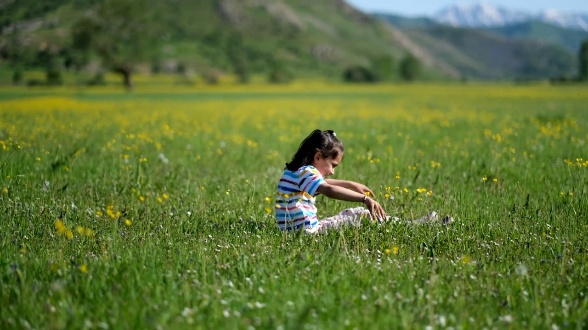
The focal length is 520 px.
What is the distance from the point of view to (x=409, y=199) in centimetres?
638

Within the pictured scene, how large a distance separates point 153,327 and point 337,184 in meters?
2.95

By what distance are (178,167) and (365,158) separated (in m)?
3.54

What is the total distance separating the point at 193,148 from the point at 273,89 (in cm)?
5624

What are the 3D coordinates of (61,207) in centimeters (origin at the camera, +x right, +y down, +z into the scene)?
(-267, 49, 601)

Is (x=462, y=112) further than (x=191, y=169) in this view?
Yes

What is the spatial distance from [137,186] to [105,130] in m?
8.33

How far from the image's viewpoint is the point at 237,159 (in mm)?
10414

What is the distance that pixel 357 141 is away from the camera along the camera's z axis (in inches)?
522

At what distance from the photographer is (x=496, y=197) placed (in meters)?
6.58

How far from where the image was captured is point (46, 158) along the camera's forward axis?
8.07 meters

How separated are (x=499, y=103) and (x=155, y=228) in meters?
32.2

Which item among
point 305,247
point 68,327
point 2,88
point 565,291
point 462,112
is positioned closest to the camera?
point 68,327

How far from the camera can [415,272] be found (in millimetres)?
4066

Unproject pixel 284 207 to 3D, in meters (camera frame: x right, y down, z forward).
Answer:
(-0.10, 0.42, 5.22)

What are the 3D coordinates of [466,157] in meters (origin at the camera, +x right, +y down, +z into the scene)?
(3.28, -0.14, 9.99)

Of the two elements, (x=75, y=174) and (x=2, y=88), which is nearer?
(x=75, y=174)

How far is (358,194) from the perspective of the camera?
4.89m

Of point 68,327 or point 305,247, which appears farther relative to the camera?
point 305,247

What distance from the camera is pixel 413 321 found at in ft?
10.5

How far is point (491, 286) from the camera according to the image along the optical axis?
12.6 ft

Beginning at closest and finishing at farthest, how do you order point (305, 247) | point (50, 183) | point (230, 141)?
point (305, 247), point (50, 183), point (230, 141)

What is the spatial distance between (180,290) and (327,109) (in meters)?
23.8
